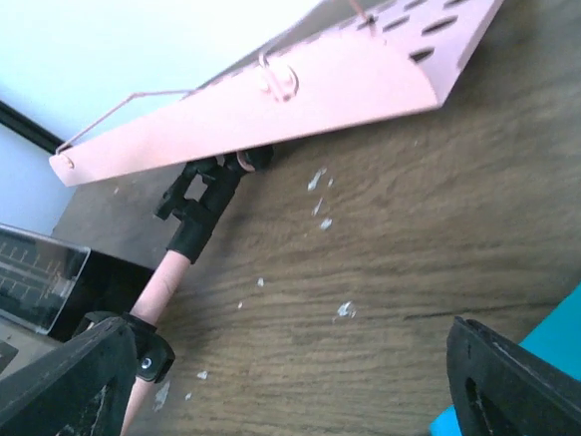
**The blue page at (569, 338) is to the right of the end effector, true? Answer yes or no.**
yes

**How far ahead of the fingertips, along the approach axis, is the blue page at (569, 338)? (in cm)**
4.0 cm

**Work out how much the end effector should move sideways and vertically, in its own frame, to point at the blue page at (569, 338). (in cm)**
right: 10.6 cm and down: 3.7 cm

